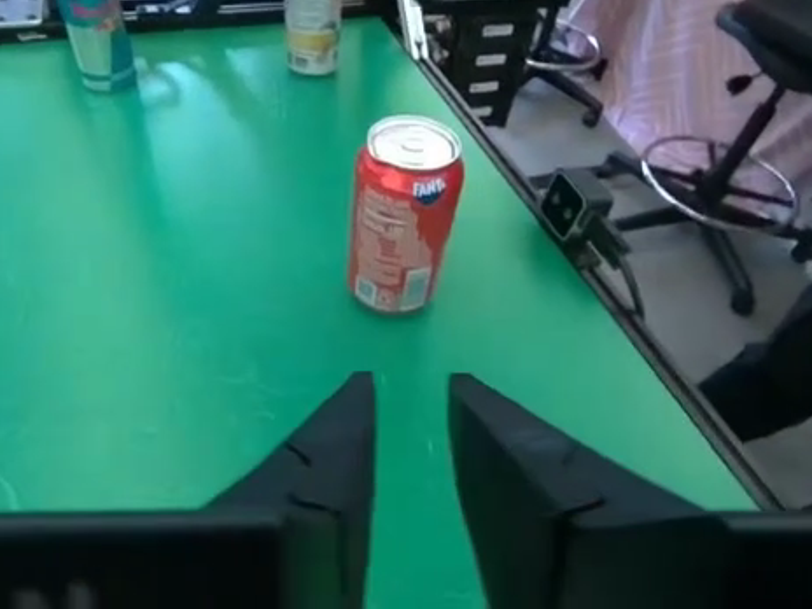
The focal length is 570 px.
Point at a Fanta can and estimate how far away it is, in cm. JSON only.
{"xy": [405, 214], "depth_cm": 34.1}
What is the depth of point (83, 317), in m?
0.418
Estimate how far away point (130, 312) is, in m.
0.424
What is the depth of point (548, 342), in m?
0.430
